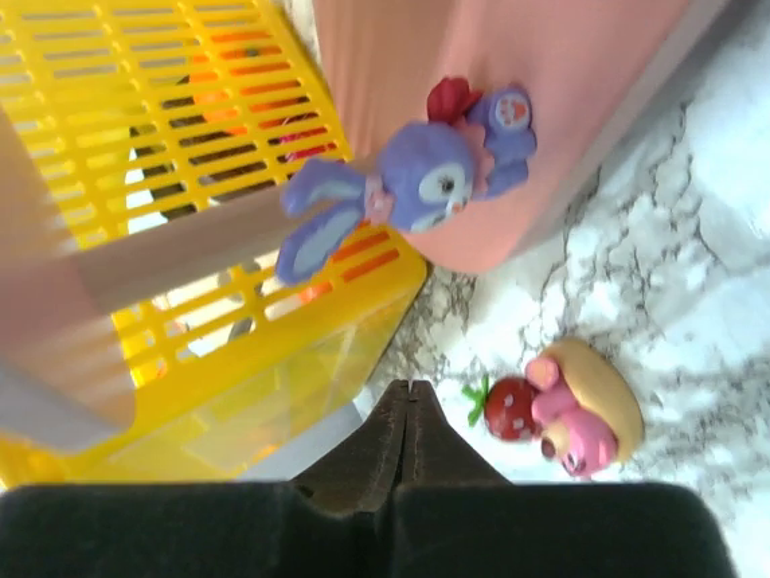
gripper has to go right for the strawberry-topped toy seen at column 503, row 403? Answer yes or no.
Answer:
yes
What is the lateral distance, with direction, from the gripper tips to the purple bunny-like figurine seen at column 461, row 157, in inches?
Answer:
right: 0.6 inches
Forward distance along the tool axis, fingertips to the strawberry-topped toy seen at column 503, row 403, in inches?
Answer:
1.6 inches
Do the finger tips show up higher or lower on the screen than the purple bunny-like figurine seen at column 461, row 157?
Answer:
lower
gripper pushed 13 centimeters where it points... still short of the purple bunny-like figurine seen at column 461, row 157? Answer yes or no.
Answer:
no
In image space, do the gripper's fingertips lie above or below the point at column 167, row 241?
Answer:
below
